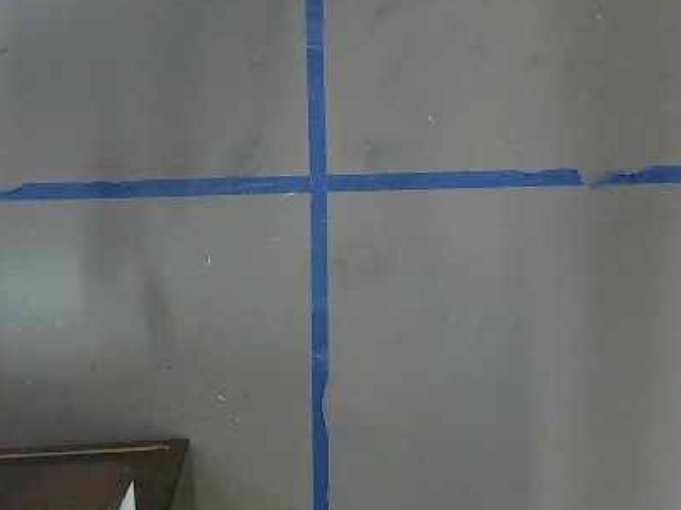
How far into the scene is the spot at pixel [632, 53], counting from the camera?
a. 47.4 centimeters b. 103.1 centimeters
a
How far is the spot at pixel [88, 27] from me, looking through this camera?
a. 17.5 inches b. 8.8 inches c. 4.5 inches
a
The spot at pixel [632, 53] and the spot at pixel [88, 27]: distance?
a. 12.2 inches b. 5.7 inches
a
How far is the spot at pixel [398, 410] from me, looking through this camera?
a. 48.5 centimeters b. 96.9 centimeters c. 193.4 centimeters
a
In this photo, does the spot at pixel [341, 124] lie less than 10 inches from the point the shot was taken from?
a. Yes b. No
b
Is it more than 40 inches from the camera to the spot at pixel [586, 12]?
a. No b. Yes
a
